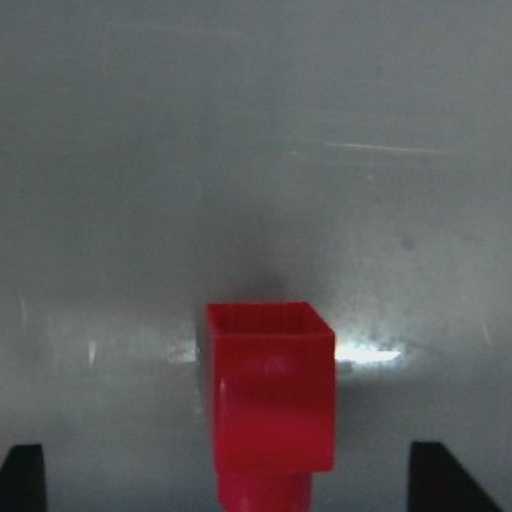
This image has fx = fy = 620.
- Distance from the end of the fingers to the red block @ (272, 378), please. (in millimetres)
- around 23 millimetres
